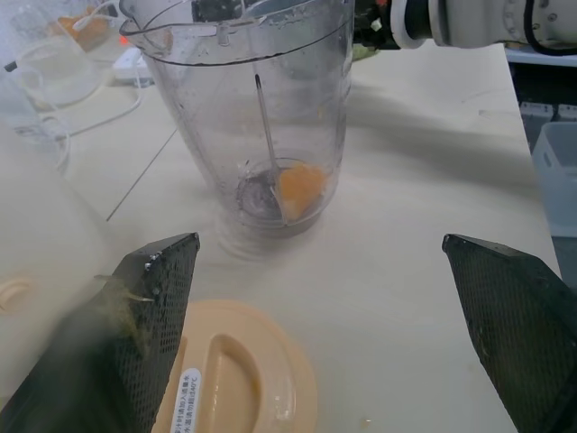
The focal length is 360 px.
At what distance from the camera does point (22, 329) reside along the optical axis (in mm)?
199

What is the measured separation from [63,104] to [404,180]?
459 millimetres

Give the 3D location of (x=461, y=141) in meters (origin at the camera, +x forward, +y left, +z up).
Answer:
(0.348, -0.171, 0.078)

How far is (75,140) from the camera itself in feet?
1.418

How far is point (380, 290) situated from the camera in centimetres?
24.9

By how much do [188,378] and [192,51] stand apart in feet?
0.560

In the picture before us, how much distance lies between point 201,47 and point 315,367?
0.186 meters

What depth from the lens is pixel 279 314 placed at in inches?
9.66

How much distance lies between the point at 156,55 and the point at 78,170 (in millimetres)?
286

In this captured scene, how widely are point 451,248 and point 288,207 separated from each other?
161 mm

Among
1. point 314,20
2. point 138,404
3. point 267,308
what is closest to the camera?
point 138,404

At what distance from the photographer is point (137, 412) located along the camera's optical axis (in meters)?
0.062

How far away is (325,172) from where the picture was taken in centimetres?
25.9

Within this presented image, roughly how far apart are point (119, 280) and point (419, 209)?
271 millimetres

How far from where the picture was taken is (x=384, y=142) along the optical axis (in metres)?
0.357

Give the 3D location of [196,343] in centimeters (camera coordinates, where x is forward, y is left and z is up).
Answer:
(21.6, 5.5, -7.5)

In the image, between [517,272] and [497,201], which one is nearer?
[517,272]

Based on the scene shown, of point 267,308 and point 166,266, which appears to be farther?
point 267,308

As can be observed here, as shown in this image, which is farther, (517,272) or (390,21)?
(390,21)

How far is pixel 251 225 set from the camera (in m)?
0.268

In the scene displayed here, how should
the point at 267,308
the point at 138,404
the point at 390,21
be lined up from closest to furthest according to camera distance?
1. the point at 138,404
2. the point at 267,308
3. the point at 390,21

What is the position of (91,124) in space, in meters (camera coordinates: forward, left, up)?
(0.452, 0.251, 0.123)

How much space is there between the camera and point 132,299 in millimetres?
61
